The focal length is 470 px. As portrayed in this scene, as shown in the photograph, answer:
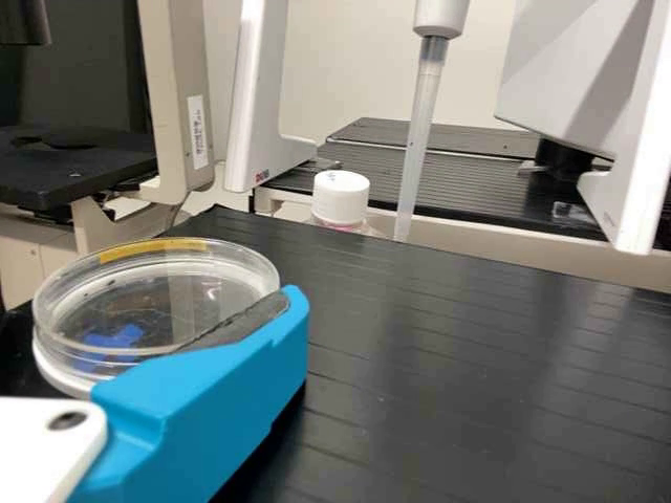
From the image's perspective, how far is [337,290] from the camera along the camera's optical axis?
0.24 m

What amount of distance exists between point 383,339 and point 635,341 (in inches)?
4.65

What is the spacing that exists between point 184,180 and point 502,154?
1.379ft

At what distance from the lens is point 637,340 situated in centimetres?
22.0

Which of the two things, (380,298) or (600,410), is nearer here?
(600,410)

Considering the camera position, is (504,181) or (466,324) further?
(504,181)

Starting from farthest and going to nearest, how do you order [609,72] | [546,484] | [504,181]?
[504,181]
[609,72]
[546,484]

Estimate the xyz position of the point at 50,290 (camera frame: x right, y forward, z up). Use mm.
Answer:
(-111, 186, -16)

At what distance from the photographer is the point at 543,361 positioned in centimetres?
20.0

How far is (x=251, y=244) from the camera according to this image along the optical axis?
0.29 metres

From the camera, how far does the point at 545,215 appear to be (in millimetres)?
378

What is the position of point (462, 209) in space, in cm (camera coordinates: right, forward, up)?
(10.4, 38.5, 3.4)

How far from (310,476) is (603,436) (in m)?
0.10

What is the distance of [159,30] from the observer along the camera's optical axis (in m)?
0.29

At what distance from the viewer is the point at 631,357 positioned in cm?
20.6

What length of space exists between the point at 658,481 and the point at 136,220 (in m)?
0.37

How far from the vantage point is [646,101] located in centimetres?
27.4

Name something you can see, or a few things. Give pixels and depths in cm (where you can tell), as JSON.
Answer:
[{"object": "white-capped bottle", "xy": [341, 198], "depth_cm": 31.9}, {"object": "black stand", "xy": [450, 398], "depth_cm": 17.5}, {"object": "petri dish", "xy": [161, 304]}]
